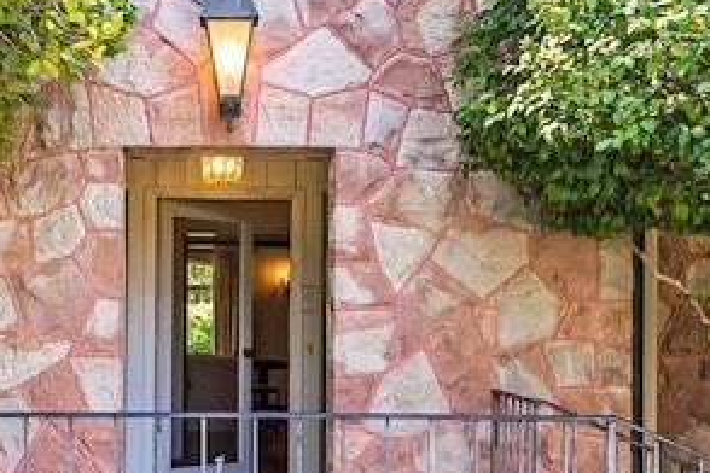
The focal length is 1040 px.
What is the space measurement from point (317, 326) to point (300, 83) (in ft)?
6.13

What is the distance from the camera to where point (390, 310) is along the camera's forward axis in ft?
15.3

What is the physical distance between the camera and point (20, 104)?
4.41 m

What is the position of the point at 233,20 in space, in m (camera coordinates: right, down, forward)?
(-0.51, -0.89, 4.38)

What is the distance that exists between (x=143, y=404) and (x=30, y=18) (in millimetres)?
2717

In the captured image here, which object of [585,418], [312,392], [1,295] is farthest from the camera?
[312,392]

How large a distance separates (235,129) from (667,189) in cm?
179

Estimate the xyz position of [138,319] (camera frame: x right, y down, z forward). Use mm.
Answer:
(-1230, 472, 5829)

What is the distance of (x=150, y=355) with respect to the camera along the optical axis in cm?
586

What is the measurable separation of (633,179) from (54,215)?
2397 mm

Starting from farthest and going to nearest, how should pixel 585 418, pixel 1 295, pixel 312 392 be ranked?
pixel 312 392, pixel 1 295, pixel 585 418

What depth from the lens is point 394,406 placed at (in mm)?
4596

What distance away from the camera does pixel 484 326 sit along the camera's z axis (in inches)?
185

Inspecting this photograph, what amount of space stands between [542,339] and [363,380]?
82cm

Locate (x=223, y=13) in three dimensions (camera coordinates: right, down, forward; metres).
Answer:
(-0.55, -0.92, 4.38)

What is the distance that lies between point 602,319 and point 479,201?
2.50 ft

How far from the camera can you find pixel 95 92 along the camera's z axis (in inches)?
180

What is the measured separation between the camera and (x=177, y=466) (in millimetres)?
5998

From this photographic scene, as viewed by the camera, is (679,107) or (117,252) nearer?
(679,107)

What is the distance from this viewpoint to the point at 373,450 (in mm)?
4622

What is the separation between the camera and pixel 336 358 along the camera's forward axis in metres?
4.60

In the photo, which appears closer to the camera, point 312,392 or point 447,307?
point 447,307
